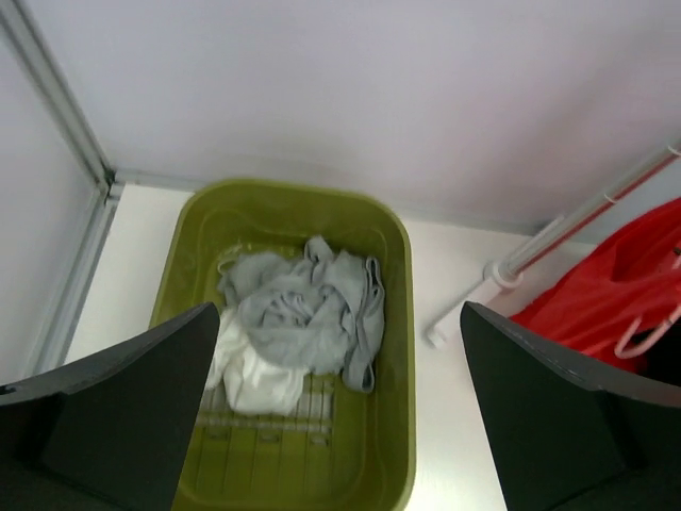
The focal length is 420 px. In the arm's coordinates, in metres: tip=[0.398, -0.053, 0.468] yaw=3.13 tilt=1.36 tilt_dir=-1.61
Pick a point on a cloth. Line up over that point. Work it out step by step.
Cloth: pixel (311, 309)
Going straight down, the gripper lands at: (293, 428)
Gap right in the image ~ 0.012 m
Gap up in the image ~ 0.136 m
Image right, in the arm's axes = (cos(yaw), sin(yaw)) = (cos(3.13), sin(3.13)) = (-1.000, 0.012)
Image up, in the arm's axes = (-sin(yaw), cos(yaw)) = (-0.012, -1.000)
Move = gap right * image right + gap up * image up = 0.012 * (-1.000, 0.012) + 0.136 * (-0.012, -1.000) = (-0.014, -0.136) m
New position = tip + move = (0.398, -0.053) + (-0.014, -0.136) = (0.384, -0.189) m
Distance to move = sqrt((-0.014)**2 + (-0.136)**2) = 0.137 m
Lined up before moving (within 0.02 m)? 0.137 >= 0.02, so no
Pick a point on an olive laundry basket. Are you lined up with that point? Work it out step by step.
Olive laundry basket: pixel (342, 452)
Going straight down, the gripper lands at: (293, 428)
Gap right in the image ~ 0.063 m
Gap up in the image ~ -0.028 m
Image right, in the arm's axes = (cos(yaw), sin(yaw)) = (cos(3.13), sin(3.13)) = (-1.000, 0.012)
Image up, in the arm's axes = (-sin(yaw), cos(yaw)) = (-0.012, -1.000)
Move = gap right * image right + gap up * image up = 0.063 * (-1.000, 0.012) + (-0.028) * (-0.012, -1.000) = (-0.063, 0.029) m
New position = tip + move = (0.398, -0.053) + (-0.063, 0.029) = (0.335, -0.024) m
Distance to move = sqrt((-0.063)**2 + 0.029**2) = 0.069 m
Lined up (within 0.02 m)? 0.069 >= 0.02, so no
